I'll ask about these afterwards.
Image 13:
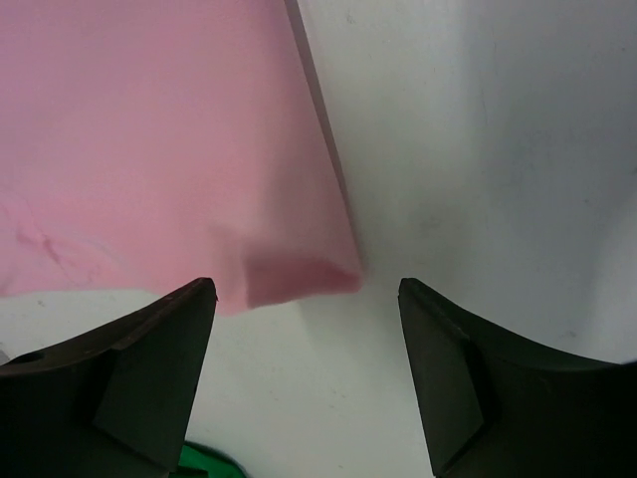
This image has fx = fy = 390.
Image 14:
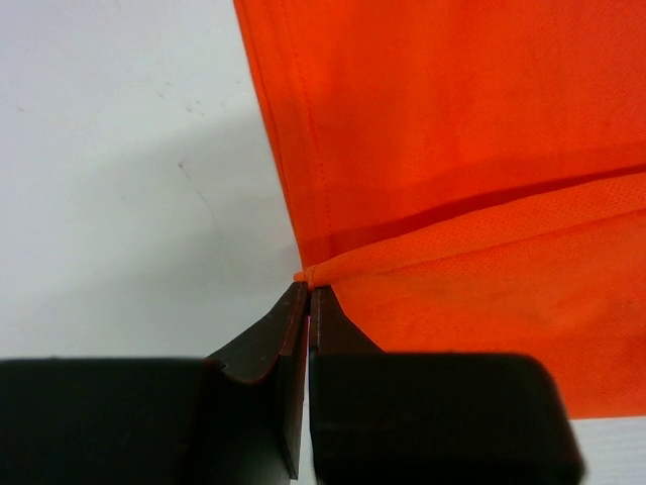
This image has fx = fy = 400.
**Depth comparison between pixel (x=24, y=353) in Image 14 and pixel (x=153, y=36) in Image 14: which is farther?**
pixel (x=24, y=353) in Image 14

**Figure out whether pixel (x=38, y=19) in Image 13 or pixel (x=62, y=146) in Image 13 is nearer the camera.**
pixel (x=38, y=19) in Image 13

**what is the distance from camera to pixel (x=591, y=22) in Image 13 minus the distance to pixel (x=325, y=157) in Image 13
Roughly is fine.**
around -50 mm

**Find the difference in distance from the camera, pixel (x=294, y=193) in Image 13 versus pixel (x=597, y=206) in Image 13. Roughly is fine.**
around 39 mm

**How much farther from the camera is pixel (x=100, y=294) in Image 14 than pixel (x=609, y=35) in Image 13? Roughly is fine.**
106 mm

